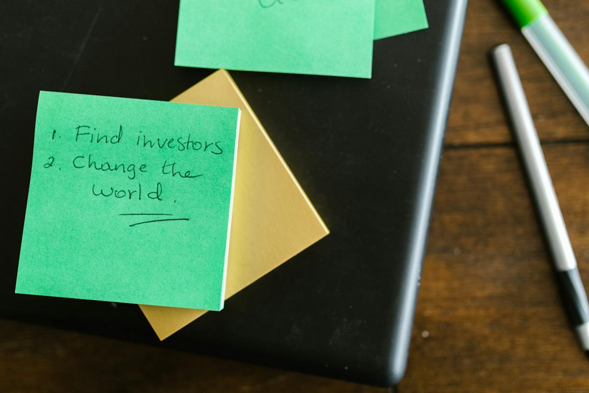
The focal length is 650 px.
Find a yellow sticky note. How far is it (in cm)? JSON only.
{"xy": [254, 205], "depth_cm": 23.3}
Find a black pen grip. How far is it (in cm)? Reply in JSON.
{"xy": [575, 297], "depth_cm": 30.8}
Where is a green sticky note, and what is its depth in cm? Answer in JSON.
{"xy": [129, 200], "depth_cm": 23.0}
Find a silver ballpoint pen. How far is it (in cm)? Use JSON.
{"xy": [547, 201], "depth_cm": 31.1}
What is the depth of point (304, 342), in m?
0.237
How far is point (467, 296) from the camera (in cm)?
31.7
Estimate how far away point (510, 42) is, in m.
0.321
